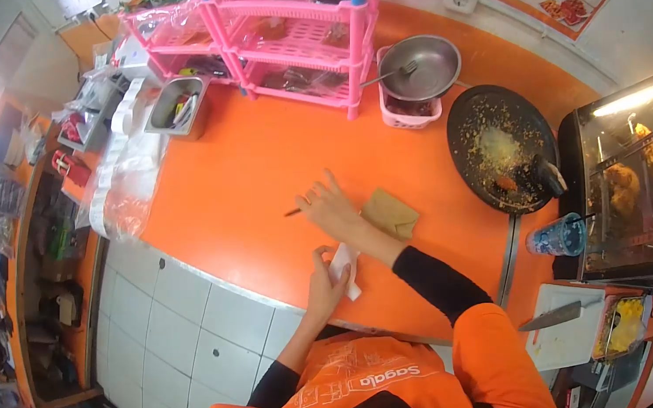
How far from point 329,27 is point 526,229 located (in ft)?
2.312

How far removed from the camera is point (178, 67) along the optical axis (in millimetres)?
667

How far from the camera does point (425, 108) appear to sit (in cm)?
61.2

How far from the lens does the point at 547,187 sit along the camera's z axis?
0.509 m

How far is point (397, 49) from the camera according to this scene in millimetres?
566

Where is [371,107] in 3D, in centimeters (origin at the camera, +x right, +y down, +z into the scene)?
(11.2, -24.1, 63.4)

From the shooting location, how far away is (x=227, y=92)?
26.64 inches

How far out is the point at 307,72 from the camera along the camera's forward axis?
630 mm

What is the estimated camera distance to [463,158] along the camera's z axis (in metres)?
0.561

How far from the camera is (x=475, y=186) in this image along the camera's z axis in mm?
535

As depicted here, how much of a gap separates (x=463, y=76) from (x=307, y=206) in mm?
617

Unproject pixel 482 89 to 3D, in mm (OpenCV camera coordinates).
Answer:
(425, -309, 597)

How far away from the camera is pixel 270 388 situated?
382mm

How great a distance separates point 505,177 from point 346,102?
1.384 feet

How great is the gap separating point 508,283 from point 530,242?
0.117 metres

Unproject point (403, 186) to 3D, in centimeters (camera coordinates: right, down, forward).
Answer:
(18.0, -4.0, 60.9)
